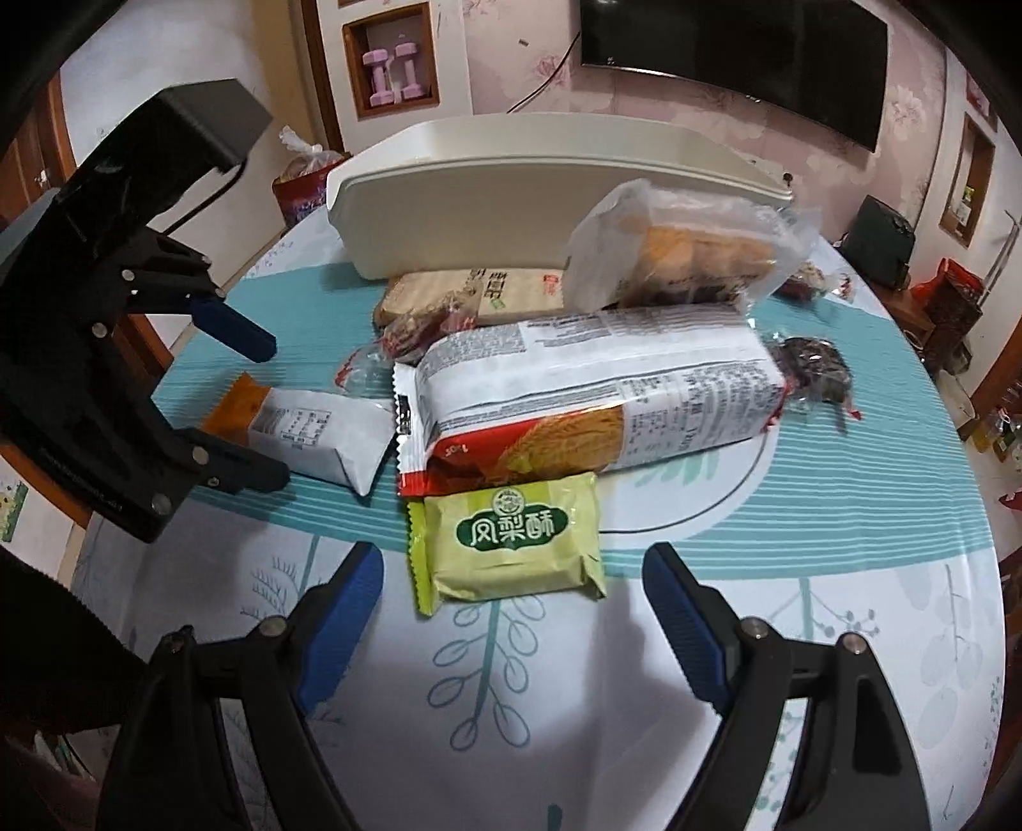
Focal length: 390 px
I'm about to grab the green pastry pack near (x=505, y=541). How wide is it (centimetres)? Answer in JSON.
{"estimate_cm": 3.9}

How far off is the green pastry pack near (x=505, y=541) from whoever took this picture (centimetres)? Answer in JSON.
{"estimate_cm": 12.8}

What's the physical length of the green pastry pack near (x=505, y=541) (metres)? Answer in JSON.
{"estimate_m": 0.067}

